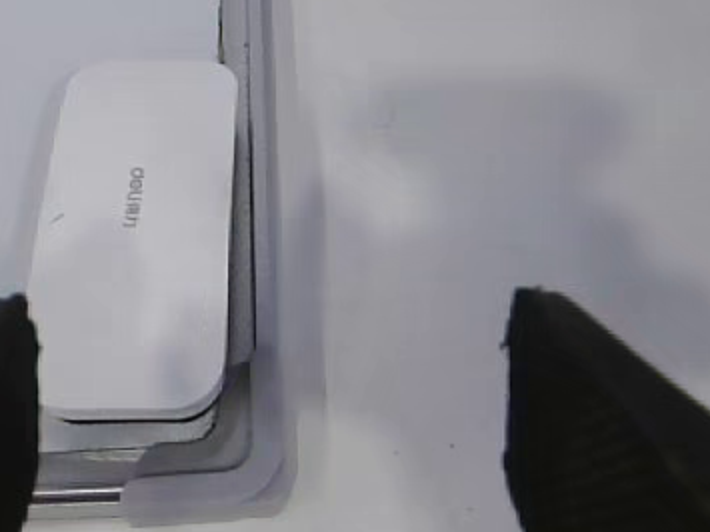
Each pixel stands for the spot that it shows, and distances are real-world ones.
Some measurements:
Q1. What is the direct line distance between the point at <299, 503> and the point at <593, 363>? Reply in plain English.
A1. The distance from the point at <299, 503> to the point at <593, 363> is 212 millimeters.

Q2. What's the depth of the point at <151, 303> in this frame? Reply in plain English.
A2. The depth of the point at <151, 303> is 294 millimeters.

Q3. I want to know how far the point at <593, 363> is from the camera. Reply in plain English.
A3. The point at <593, 363> is at a depth of 102 millimeters.

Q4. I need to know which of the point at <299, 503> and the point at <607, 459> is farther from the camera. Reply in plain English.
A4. Of the point at <299, 503> and the point at <607, 459>, the more remote from the camera is the point at <299, 503>.

